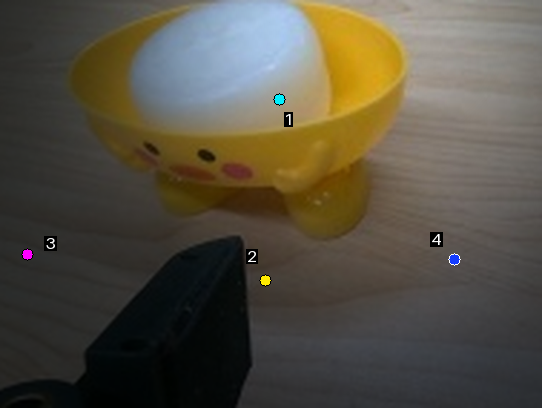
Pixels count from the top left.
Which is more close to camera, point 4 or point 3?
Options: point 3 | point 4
point 4
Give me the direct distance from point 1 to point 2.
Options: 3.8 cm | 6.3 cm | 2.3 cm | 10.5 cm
6.3 cm
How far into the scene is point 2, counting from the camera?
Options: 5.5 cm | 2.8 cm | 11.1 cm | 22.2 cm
22.2 cm
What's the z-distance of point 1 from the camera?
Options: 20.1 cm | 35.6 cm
20.1 cm
